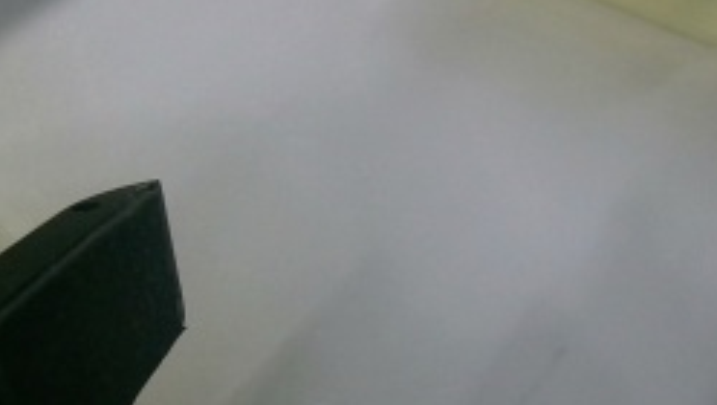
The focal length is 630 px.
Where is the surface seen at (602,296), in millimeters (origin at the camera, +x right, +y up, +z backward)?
(50, -19, -124)

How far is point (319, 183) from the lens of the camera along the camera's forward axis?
14.6cm

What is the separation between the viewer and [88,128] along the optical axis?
0.163m

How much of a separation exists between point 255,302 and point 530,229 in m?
0.061

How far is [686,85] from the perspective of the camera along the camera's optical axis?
146 mm

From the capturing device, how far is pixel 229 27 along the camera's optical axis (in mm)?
173

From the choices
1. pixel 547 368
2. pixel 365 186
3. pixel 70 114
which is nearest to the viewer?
pixel 547 368

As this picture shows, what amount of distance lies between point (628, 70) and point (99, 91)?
133 millimetres

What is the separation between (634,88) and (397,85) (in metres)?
0.058

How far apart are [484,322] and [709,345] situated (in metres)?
0.045

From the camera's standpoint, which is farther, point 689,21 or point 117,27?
point 117,27

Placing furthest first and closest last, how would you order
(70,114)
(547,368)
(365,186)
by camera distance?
(70,114) → (365,186) → (547,368)

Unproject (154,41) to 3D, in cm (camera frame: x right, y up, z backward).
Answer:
(-5.3, 4.2, -17.4)

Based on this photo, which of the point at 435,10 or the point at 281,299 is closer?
the point at 281,299

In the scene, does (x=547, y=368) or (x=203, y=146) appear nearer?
(x=547, y=368)

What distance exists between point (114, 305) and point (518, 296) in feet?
0.258

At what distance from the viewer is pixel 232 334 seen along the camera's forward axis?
13.1cm

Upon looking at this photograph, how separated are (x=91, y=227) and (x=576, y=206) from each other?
0.097 metres

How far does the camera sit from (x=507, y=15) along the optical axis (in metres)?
0.163

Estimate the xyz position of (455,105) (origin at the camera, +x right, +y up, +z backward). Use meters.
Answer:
(0.024, 0.023, -0.152)

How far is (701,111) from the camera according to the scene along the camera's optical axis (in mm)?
142

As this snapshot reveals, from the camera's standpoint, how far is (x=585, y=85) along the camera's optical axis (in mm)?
150

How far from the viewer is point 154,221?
9.1 cm
